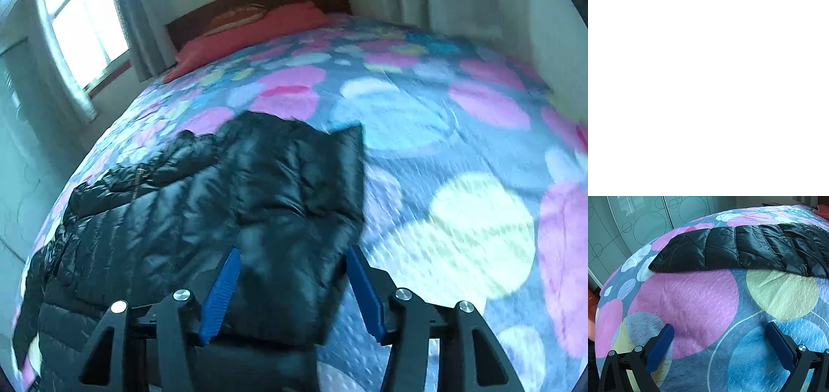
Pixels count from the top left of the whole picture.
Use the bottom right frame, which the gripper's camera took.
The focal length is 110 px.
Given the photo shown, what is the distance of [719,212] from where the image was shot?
1706mm

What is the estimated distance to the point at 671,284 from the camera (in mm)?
159

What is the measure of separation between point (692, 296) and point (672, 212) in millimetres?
1750

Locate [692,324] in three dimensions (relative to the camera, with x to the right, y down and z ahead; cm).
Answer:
(-1.7, 3.2, 11.6)

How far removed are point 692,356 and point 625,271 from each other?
257 mm

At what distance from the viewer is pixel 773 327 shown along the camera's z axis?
0.281 feet

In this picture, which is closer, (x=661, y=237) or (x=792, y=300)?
(x=792, y=300)

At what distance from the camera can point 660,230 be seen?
1.375 metres

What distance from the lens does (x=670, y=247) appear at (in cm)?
18.7

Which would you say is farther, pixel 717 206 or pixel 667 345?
pixel 717 206

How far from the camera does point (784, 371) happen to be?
0.215 ft

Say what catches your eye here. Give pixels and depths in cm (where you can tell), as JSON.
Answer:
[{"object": "spotted bedspread", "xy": [700, 298], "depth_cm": 13.4}, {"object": "bed stand glass wardrobe doors", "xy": [635, 215]}]

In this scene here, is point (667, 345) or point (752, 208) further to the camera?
point (752, 208)

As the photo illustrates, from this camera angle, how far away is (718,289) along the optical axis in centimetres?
13.8

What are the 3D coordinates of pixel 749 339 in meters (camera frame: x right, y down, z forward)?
(0.037, 0.043, 0.095)

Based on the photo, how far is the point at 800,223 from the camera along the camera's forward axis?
151 mm

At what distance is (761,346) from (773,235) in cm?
18.1

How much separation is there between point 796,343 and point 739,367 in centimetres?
6.1
